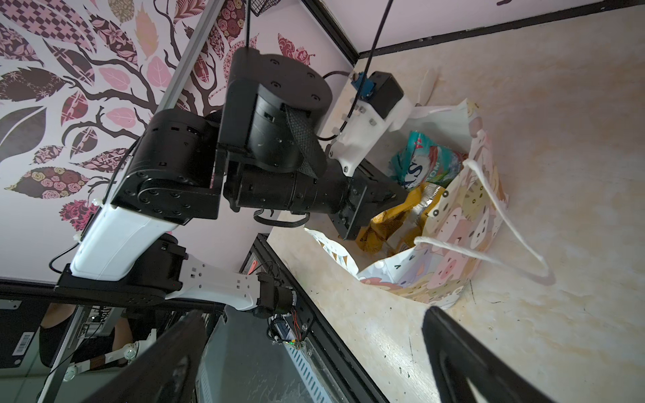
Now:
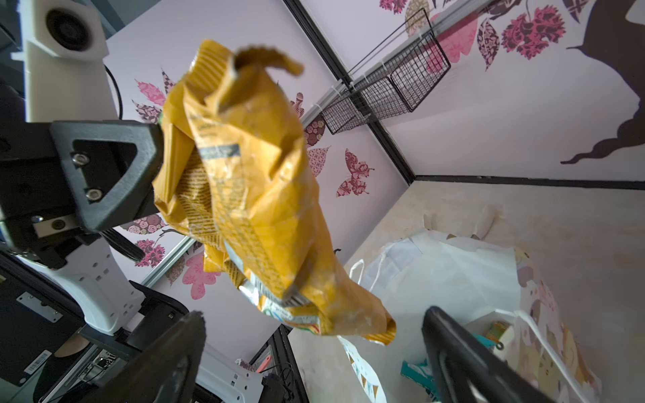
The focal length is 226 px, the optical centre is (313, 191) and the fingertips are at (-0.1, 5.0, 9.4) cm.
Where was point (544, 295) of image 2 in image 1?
[488, 140]
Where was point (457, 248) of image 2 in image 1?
[410, 116]
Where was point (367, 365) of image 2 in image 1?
[335, 244]
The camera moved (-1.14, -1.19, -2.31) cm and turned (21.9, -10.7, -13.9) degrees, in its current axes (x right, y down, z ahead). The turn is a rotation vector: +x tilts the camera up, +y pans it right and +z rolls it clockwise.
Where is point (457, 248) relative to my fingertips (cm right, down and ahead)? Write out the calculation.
Match in image 1: (410, 116)
Lens distortion: small, but non-square pixels can throw off triangulation
Depth by eye ≈ 27.0 cm
Right of the camera ≈ 17.3 cm
Down from the camera ≈ 6.5 cm
Offset = (right, down, depth) - fingertips = (17.3, 6.5, 27.0) - (-0.1, 5.0, 9.4) = (17.4, 1.5, 17.6) cm
If I closed now, would that point be between the fingertips? no
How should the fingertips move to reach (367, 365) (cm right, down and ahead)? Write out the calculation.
Match in image 1: (335, 244)
Lens distortion: small
Without the rotation = (335, 244) rotated by (-21.9, 10.7, 13.9) degrees = (359, 364)
Shift in x = 359 - 367 = -8 px, too small to triangulate
Depth by eye ≈ 23.4 cm
Right of the camera ≈ 5.6 cm
Down from the camera ≈ 17.0 cm
Offset = (right, down, depth) - fingertips = (5.6, 17.0, 23.4) - (-0.1, 5.0, 9.4) = (5.7, 12.0, 14.0) cm
If I closed now, would that point be between the fingertips? no
